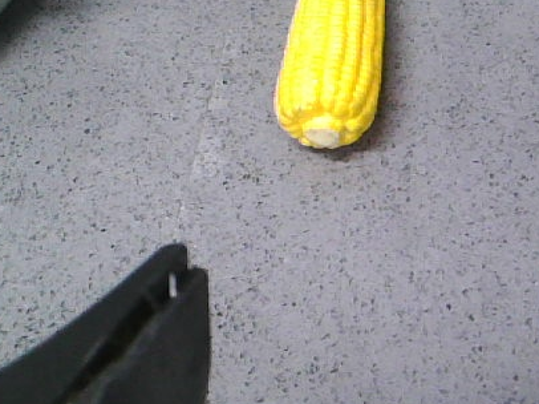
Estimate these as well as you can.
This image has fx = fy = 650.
For the fingertips to be even with the corn, the arm must advance 8 inches.
Horizontally, the corn is offset from the gripper to the left.
